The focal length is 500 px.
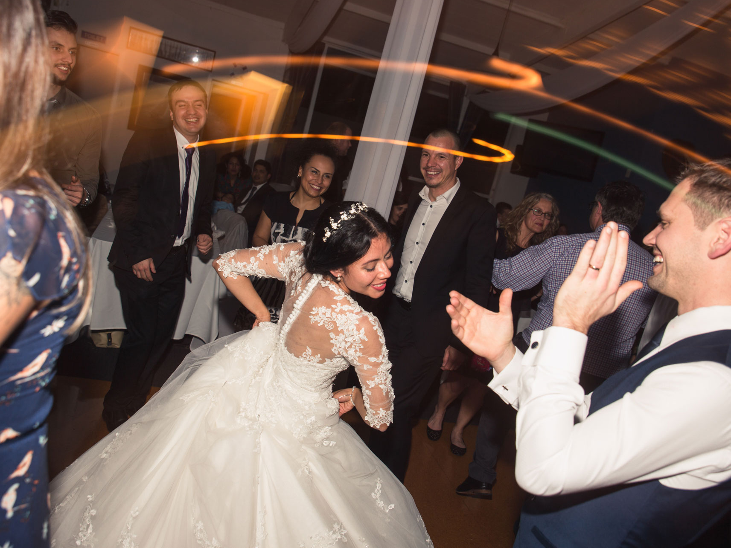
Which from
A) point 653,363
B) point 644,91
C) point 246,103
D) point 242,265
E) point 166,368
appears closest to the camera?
point 653,363

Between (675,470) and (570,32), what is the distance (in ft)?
21.0

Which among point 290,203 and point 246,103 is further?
point 246,103

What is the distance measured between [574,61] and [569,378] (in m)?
6.89

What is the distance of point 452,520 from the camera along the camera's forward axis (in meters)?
2.60

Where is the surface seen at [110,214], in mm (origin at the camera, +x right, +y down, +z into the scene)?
(-1955, -460, 3895)

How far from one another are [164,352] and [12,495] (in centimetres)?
314

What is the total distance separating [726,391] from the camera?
0.83m

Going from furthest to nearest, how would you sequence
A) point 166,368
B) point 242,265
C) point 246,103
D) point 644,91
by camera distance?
point 246,103, point 644,91, point 166,368, point 242,265

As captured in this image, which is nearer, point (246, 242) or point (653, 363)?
point (653, 363)

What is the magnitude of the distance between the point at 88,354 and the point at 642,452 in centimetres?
358

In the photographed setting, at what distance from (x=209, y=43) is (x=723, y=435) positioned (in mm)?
8087

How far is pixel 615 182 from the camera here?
2522mm

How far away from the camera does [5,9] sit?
2.09 ft

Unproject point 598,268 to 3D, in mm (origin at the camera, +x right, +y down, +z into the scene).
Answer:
(439, -10, 929)

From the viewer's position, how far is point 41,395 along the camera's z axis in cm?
78

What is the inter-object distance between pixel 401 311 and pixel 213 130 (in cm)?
599

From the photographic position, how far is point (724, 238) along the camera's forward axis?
99 centimetres

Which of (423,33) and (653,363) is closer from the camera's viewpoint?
(653,363)

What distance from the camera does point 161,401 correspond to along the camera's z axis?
1810 millimetres

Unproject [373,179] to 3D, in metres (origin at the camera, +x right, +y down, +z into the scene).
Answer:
(0.04, -0.51, 2.69)

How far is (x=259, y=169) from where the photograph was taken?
21.3 feet

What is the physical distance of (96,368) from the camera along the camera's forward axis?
3336mm
